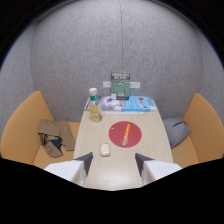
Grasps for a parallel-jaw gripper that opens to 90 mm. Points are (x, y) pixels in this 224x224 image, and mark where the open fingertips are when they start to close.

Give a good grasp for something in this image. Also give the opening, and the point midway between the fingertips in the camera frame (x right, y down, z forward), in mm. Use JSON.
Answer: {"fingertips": [[97, 150], [112, 150]], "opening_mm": 69, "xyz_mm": [-31, 173, 372]}

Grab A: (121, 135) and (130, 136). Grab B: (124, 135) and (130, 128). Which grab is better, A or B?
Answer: A

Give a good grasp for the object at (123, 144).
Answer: [[122, 134], [130, 135]]

